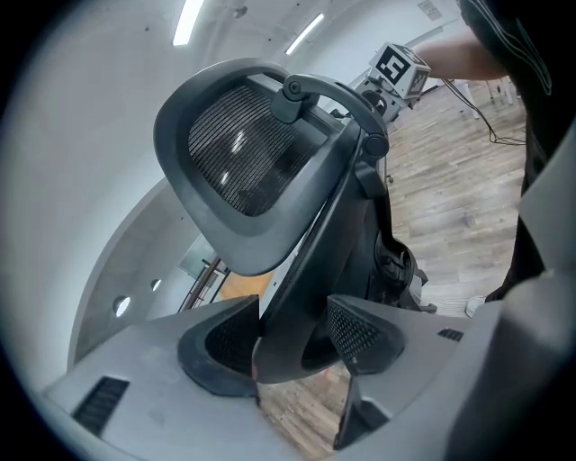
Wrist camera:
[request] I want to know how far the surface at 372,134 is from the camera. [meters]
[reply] 0.248 m
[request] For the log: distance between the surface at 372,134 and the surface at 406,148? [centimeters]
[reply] 245.7 cm
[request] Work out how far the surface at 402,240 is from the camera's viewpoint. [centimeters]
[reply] 100.1 cm
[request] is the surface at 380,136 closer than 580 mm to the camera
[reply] yes
